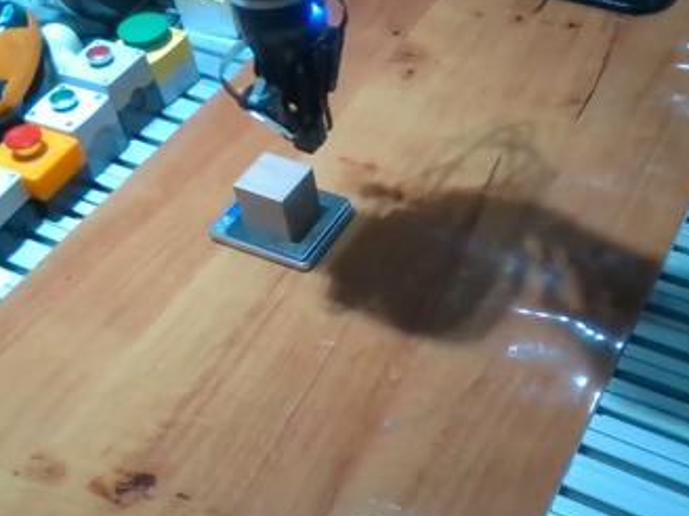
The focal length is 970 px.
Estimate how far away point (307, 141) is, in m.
0.91
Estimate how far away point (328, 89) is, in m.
0.90
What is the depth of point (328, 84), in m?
0.90
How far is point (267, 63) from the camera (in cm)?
81.3
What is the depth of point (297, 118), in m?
0.88
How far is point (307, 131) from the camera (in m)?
0.90
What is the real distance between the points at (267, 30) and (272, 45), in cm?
1.4
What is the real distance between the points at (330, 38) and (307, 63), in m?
0.04
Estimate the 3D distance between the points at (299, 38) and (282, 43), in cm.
1.4
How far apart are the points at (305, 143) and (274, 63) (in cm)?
10.7
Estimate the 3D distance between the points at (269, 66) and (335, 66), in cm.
9.3
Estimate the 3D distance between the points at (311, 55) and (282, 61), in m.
0.03
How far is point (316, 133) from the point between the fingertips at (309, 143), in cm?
1.3
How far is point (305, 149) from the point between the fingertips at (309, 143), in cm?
1.8
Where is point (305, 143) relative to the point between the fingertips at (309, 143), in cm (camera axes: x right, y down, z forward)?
-0.1, 0.3, -2.0
